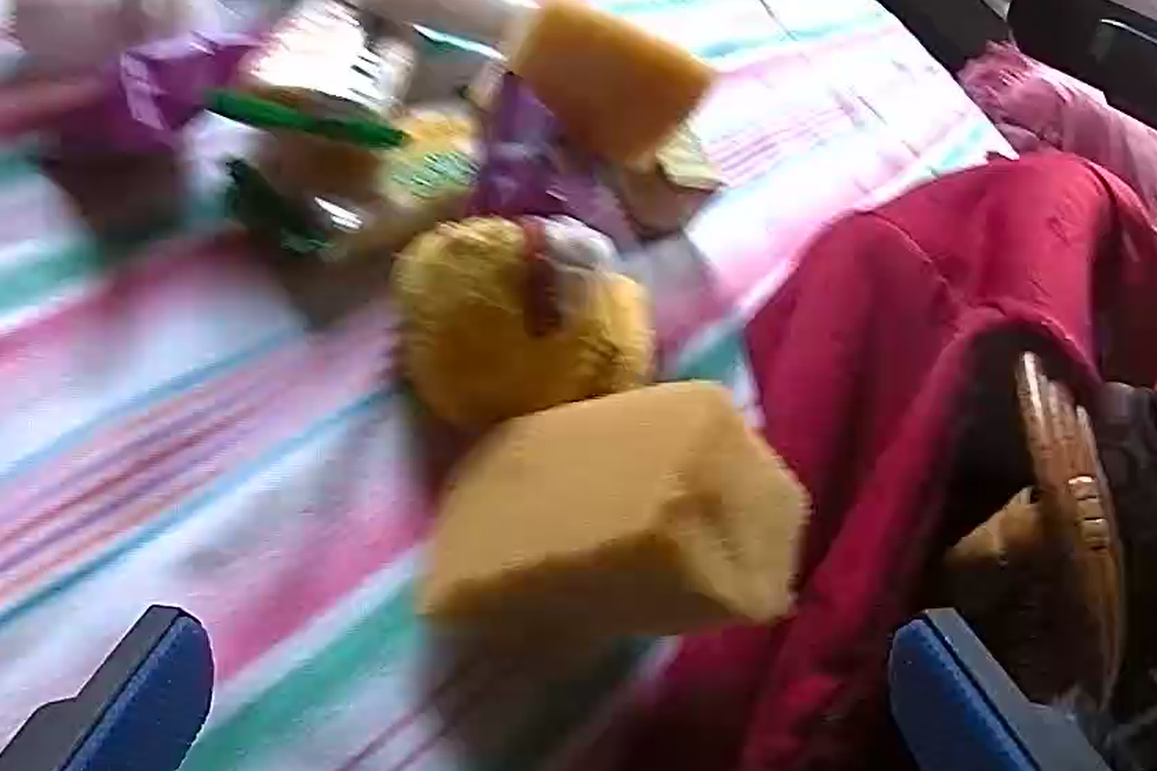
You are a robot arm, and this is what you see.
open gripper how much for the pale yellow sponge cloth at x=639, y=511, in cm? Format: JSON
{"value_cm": 5.5}
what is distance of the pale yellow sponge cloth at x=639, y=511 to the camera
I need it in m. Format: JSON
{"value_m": 0.164}
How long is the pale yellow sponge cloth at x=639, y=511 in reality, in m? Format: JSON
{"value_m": 0.091}
